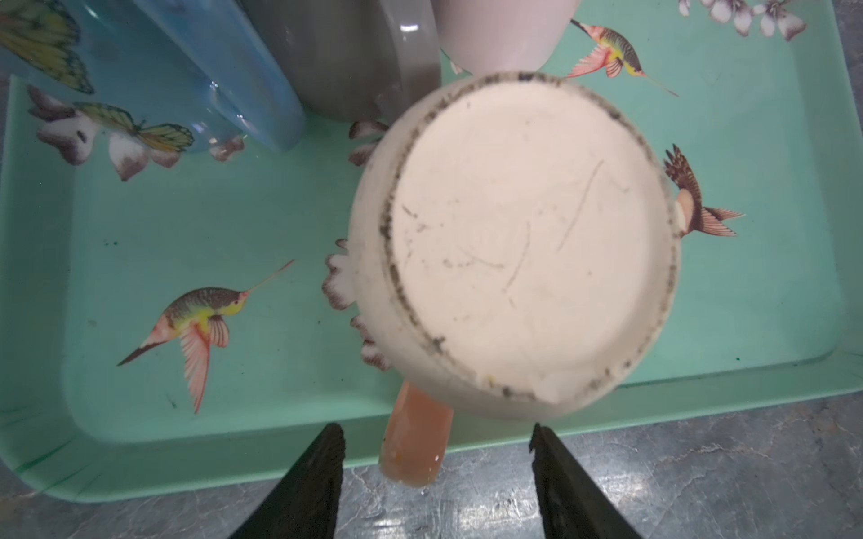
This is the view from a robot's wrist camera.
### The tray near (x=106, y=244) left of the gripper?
Yes

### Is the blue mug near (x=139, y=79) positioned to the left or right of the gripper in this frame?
Left

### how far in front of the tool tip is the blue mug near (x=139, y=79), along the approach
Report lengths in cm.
6.0 cm

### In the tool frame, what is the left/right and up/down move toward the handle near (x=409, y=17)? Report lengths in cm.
0.8 cm to the left; 10.8 cm up

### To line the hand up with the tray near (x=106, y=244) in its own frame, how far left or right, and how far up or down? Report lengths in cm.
15.4 cm to the left; 3.4 cm up

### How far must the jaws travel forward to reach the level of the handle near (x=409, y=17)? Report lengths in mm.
40 mm

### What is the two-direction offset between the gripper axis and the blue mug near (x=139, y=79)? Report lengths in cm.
10.3 cm to the left; 9.5 cm up

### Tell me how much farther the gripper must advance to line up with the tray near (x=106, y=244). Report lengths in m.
0.069 m

